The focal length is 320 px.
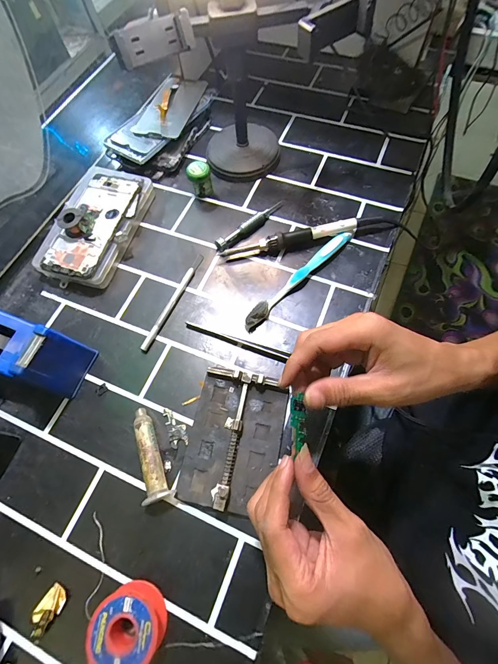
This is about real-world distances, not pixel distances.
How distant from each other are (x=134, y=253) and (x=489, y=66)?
0.867 metres

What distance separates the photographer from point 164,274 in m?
0.403

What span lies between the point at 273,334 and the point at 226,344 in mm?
54

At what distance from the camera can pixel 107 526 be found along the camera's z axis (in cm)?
29.5

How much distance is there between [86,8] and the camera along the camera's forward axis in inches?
49.95

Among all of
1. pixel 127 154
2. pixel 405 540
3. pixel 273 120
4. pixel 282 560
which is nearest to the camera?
pixel 282 560

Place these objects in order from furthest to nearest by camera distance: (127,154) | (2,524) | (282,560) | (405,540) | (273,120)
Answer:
(273,120) > (127,154) > (405,540) > (2,524) > (282,560)

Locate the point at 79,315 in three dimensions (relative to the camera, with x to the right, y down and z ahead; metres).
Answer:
(-0.206, -0.020, 0.388)

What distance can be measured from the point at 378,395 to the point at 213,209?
34.3 cm

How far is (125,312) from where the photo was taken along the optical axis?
383 mm

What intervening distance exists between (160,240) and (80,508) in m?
0.320

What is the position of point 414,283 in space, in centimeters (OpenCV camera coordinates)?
(66.2, -19.6, 127.4)

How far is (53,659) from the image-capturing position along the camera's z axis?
0.259 meters

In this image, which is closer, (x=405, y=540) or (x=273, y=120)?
(x=405, y=540)

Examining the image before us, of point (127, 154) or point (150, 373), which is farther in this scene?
point (127, 154)

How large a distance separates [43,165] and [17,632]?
19.04 inches

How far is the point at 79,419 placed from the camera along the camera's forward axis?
1.105 feet

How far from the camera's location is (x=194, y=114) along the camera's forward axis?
18.83 inches

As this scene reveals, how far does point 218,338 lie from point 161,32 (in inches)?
12.14

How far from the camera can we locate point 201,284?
15.49 inches

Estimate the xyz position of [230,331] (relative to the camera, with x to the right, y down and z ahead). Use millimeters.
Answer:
(-22, 0, 364)

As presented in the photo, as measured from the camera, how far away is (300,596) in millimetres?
182

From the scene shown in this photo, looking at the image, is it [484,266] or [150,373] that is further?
[484,266]
